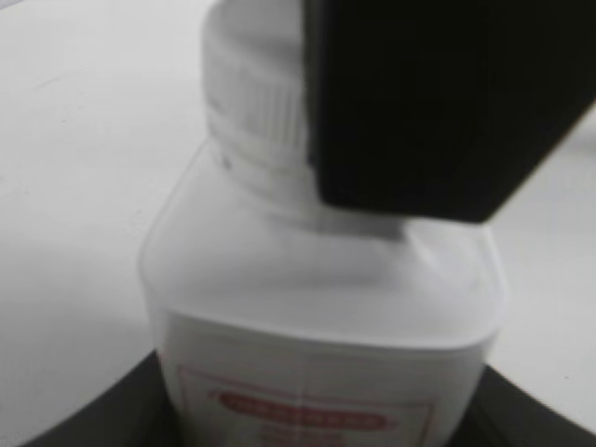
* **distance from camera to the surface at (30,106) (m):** 0.273
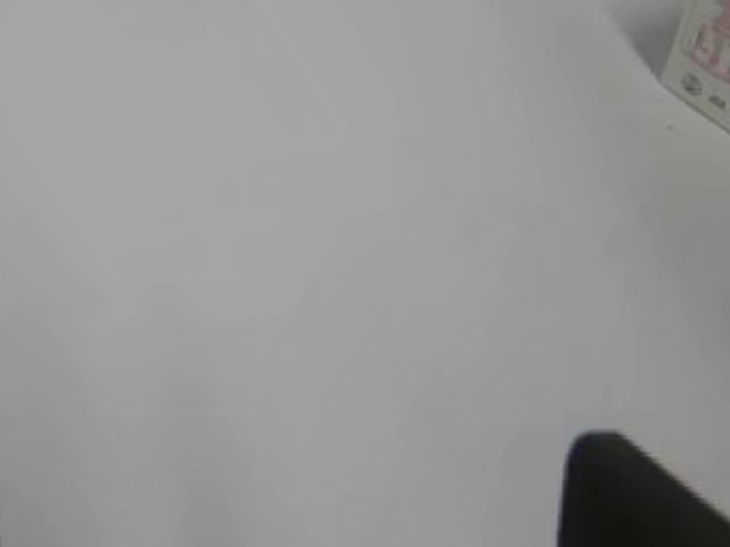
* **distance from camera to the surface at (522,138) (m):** 0.491
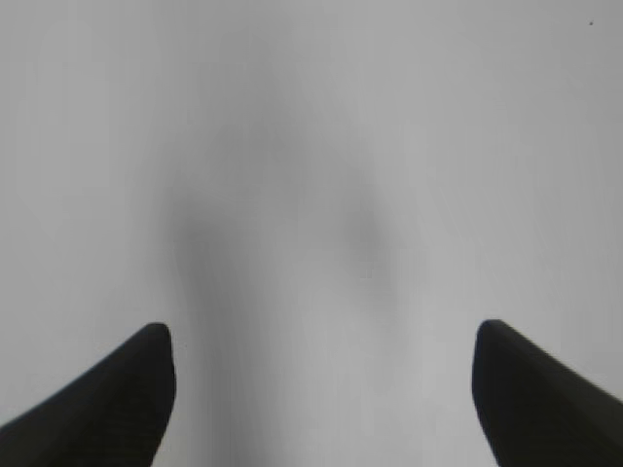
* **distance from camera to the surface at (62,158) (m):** 0.329
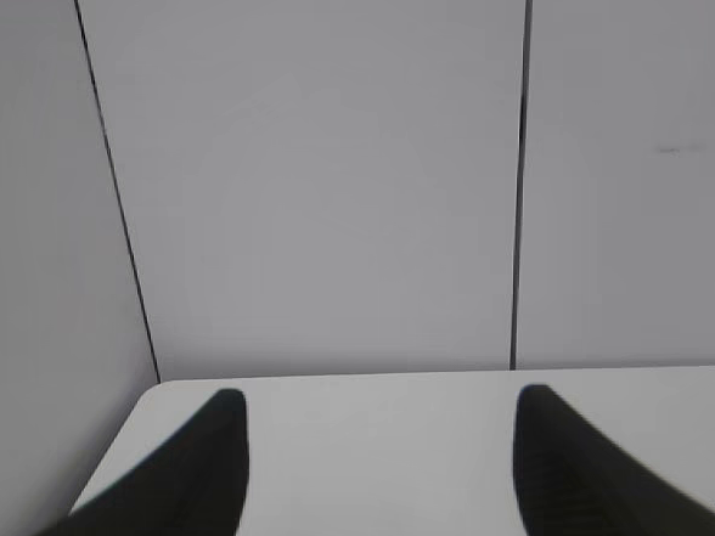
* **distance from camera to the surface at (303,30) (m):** 0.530
